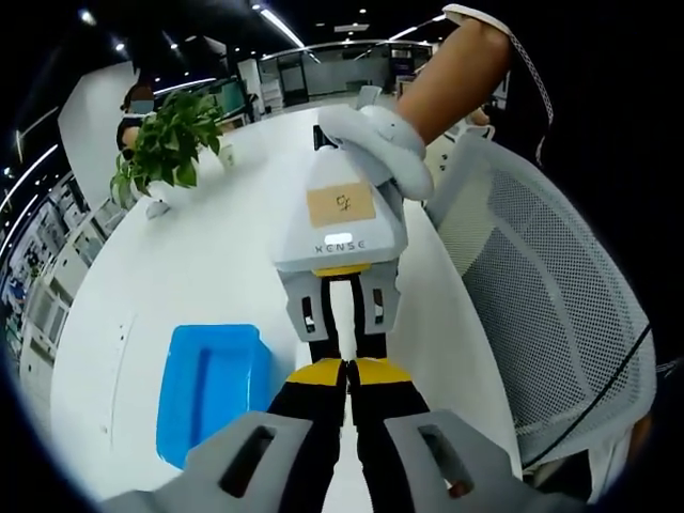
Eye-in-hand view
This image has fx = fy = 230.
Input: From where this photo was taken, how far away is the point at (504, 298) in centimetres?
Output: It's about 24.3 cm away.
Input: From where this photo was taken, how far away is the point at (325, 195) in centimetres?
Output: It's about 8.3 cm away.
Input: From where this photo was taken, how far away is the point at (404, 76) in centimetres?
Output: It's about 386.0 cm away.
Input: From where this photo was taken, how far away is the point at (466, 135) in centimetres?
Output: It's about 28.0 cm away.
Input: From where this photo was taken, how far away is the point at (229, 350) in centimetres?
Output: It's about 22.9 cm away.
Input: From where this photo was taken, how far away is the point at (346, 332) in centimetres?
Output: It's about 24.4 cm away.
